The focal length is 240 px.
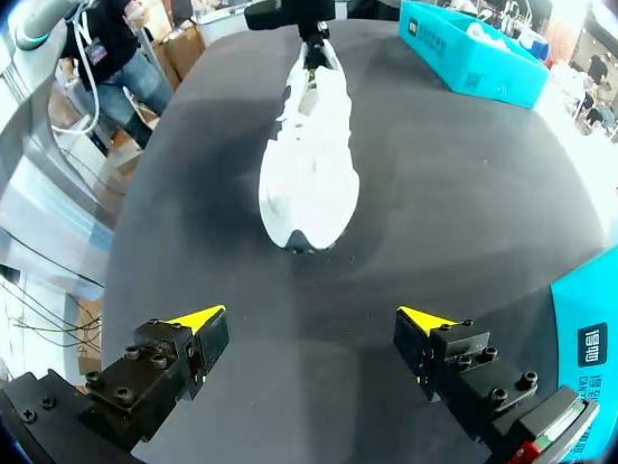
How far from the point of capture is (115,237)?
0.941 ft

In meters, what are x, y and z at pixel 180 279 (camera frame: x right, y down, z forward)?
(-0.154, 0.058, 0.250)

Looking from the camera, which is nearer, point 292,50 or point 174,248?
point 174,248

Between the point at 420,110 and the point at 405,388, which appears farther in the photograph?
the point at 420,110

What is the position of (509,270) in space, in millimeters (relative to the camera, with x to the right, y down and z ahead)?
(253, 51, 214)

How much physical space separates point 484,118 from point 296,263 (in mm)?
450

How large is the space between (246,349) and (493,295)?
0.923ft

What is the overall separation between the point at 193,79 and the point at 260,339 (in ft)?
2.079

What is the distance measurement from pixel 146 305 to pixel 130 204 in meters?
0.181

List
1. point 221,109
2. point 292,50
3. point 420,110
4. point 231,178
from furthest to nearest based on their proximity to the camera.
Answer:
point 292,50 → point 221,109 → point 420,110 → point 231,178

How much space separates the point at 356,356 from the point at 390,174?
0.723 ft

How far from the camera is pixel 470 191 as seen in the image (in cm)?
26.5

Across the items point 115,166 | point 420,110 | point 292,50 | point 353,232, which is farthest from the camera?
point 115,166

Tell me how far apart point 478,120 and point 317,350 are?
1.537ft

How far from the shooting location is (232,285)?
0.797 feet

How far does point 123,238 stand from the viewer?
0.284 m

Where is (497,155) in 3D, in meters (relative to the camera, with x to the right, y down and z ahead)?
(0.320, -0.128, 0.289)

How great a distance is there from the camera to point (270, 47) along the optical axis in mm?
509

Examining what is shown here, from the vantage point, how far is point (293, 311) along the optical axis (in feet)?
0.744

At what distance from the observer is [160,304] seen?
23.8cm

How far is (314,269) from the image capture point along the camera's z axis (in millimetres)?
243

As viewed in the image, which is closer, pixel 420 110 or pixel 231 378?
pixel 231 378

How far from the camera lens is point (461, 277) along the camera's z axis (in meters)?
0.221
